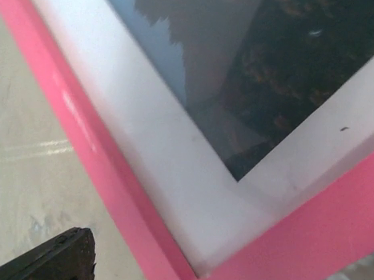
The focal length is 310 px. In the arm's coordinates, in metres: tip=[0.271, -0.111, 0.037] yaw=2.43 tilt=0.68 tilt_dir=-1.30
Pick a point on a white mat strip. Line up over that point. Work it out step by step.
White mat strip: pixel (161, 158)
Spot straight below the gripper: (265, 227)
Offset right in the picture ~ -0.060 m
Offset up in the picture ~ 0.018 m
Picture right, in the arm's axes = (cos(yaw), sin(yaw)) = (cos(2.43), sin(2.43)) = (-0.757, 0.653)
Picture up, in the arm's axes = (-sin(yaw), cos(yaw)) = (-0.653, -0.757)
Move = offset right * picture right + offset up * picture up = -0.060 * (-0.757, 0.653) + 0.018 * (-0.653, -0.757) = (0.034, -0.053) m
Goal = tip + move = (0.271, -0.111) + (0.034, -0.053) = (0.305, -0.164) m
Distance to move = sqrt(0.034**2 + (-0.053)**2) = 0.063 m
Already lined up (within 0.02 m)? 0.063 >= 0.02, so no
